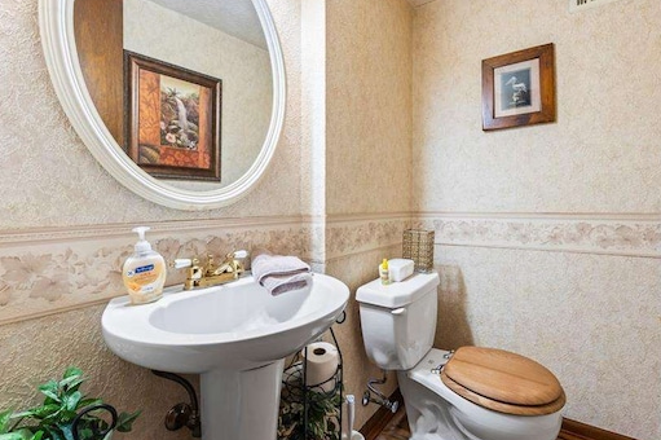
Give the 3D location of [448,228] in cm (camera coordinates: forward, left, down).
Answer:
(167, -62, 4)

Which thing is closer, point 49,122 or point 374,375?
point 49,122

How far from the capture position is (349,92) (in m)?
1.31

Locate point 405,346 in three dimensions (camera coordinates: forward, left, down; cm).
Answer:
(128, -30, 48)

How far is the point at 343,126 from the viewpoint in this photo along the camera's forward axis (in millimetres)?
1282

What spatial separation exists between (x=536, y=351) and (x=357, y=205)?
1055 mm

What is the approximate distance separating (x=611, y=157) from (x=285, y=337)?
1480 millimetres

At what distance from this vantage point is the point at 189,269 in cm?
90

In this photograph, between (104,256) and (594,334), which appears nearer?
(104,256)

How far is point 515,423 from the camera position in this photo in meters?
1.01

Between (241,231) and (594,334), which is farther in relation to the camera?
(594,334)

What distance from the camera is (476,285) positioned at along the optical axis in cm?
160

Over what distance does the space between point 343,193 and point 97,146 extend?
783mm

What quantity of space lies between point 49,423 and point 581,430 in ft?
5.92

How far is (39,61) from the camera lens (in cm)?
68

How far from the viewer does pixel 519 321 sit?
1.49m

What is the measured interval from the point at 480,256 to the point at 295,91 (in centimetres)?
115

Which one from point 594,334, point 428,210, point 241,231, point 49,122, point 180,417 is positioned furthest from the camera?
point 428,210

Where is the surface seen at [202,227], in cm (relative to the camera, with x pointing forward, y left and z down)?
(96, 36, 2)

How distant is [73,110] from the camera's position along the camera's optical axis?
28.4 inches

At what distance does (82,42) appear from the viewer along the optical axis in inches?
29.2

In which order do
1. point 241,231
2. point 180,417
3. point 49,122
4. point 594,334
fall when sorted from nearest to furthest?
point 49,122 → point 180,417 → point 241,231 → point 594,334

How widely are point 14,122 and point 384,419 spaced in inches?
65.1
